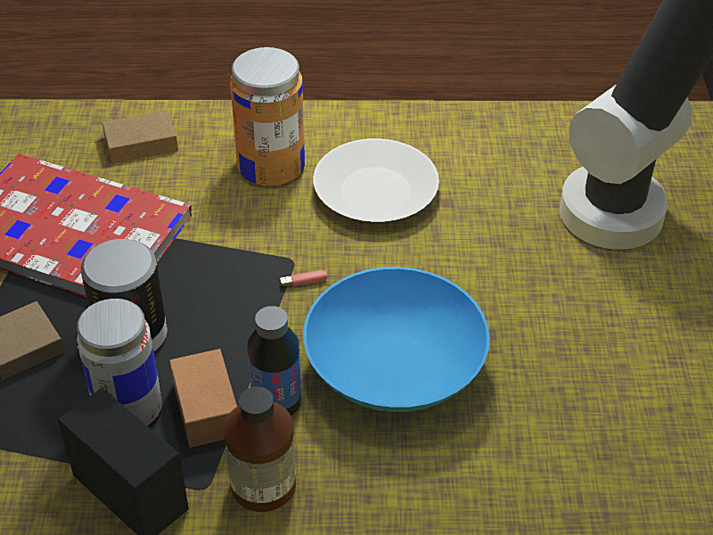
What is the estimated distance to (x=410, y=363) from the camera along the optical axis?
4.016ft

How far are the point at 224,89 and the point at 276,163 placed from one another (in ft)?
4.724

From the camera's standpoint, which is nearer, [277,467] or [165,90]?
[277,467]

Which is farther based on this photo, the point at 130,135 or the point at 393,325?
the point at 130,135

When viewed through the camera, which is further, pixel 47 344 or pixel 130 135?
pixel 130 135

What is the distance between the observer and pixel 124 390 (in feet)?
3.647

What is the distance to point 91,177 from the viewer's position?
1.401 m

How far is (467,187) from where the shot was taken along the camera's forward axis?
142.1 cm

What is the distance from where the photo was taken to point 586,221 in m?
1.334

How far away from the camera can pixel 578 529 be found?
1.092 m

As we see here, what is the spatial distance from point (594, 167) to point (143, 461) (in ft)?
1.920

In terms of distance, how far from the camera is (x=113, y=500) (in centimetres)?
107.7

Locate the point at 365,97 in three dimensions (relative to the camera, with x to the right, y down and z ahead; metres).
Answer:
(0.022, -0.394, 2.764)

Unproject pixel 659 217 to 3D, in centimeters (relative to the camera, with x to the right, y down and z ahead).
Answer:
(34.0, -5.7, 133.8)

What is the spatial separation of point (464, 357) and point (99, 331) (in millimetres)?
369

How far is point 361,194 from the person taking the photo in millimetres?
1405

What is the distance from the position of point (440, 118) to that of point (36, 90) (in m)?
1.539
